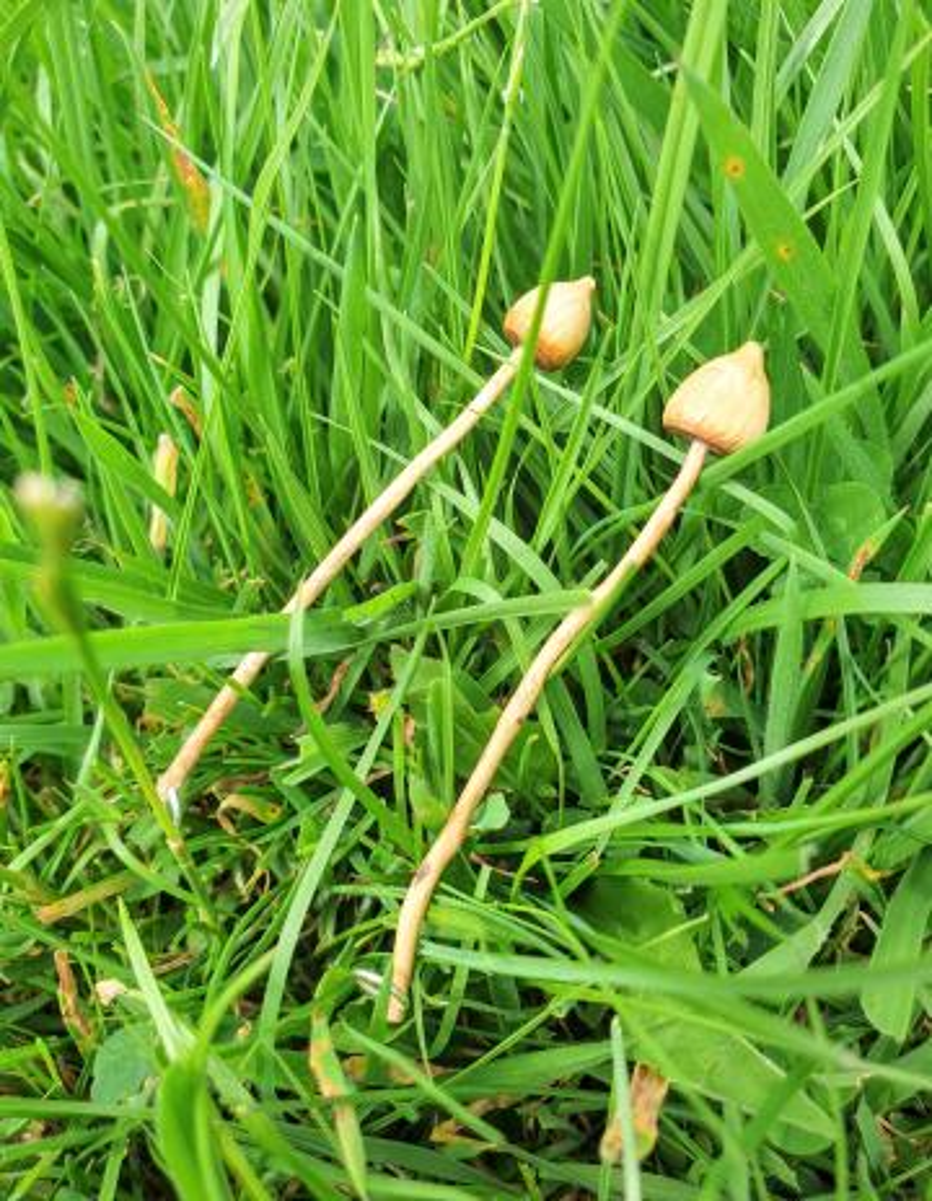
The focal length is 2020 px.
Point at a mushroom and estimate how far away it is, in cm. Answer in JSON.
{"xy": [689, 415], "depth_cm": 21.1}
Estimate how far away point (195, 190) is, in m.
0.243
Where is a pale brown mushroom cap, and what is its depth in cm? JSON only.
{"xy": [723, 402], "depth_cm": 20.9}
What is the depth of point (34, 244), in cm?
25.6
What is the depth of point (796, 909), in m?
0.208
